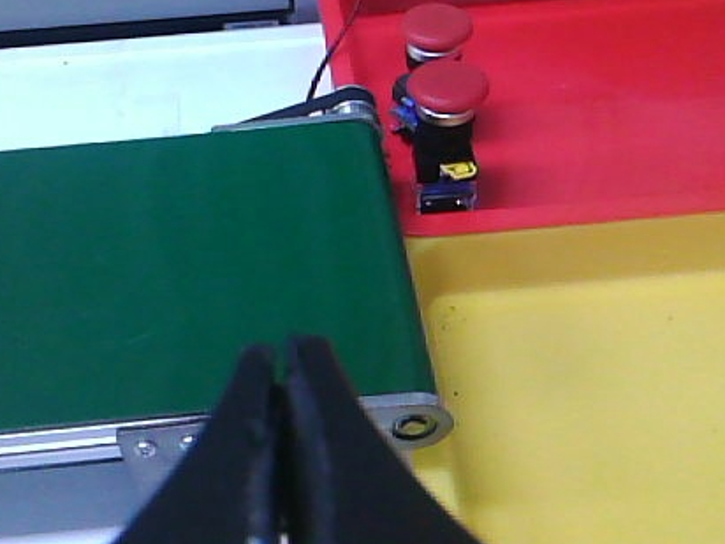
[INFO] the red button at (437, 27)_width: 3.5 centimeters.
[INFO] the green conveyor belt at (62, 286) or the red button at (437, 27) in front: The green conveyor belt.
